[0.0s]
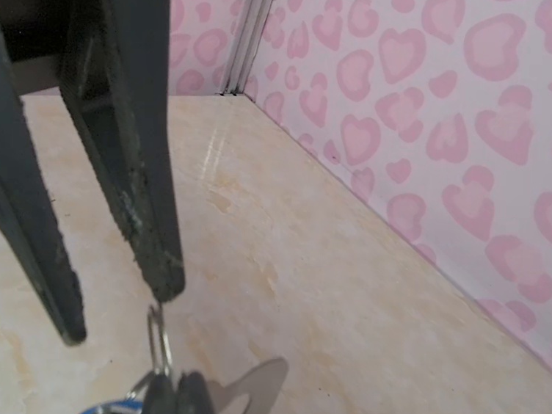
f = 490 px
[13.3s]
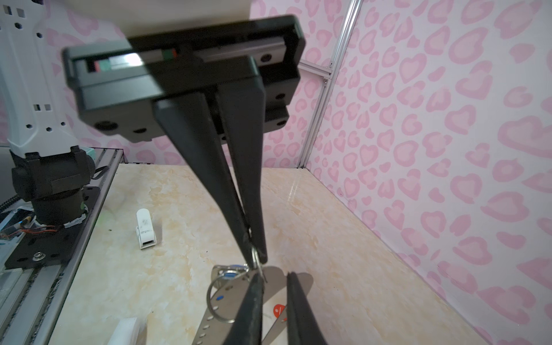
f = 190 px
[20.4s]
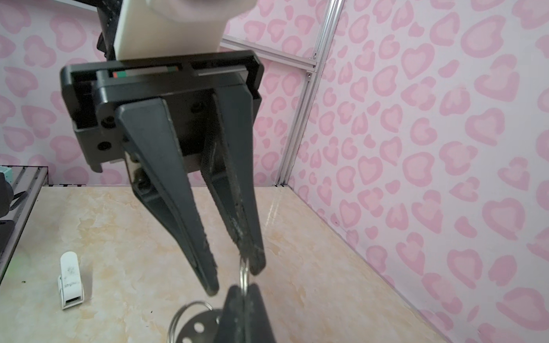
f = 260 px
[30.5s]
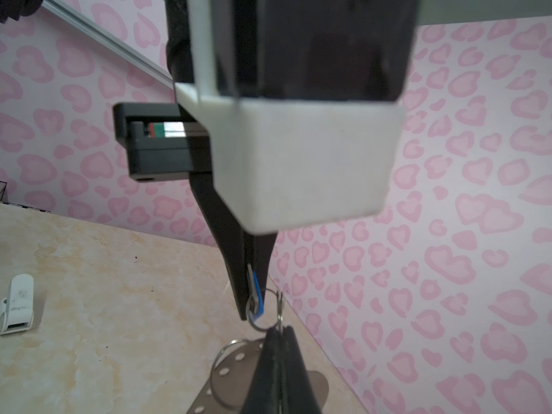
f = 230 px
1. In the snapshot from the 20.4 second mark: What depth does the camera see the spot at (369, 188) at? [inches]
Depth: 28.8 in.
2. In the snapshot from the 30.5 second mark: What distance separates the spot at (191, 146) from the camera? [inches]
Maybe 3.9 in.
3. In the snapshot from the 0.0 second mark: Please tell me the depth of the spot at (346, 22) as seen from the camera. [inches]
Around 30.3 in.
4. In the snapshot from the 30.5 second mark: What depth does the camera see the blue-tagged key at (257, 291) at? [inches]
About 4.6 in from the camera.
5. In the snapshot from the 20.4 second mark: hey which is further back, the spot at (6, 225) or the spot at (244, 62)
The spot at (6, 225) is the more distant one.
